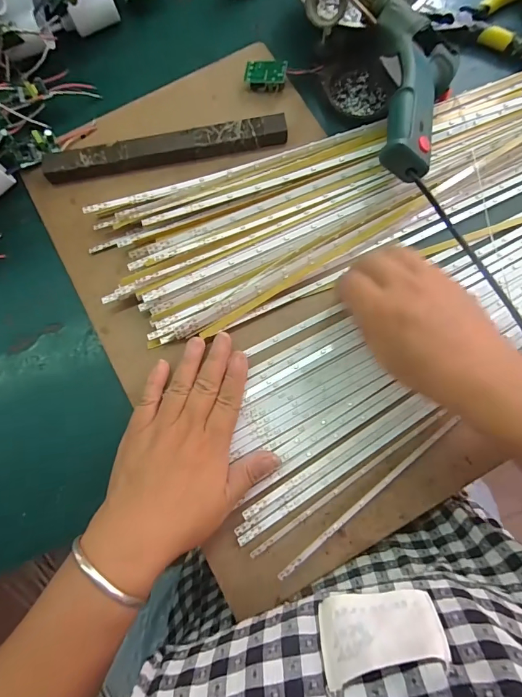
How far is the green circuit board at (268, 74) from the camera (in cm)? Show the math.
Endpoints: (244, 76), (286, 76)
Physical size ≈ 4.0 cm
Size in pixels = 286 − 244 = 42 px
Focal length ≈ 380 px
Distance from the camera = focal length × physical size ÷ size in pixels = 380 × 4.0 ÷ 42 = 36.2 cm
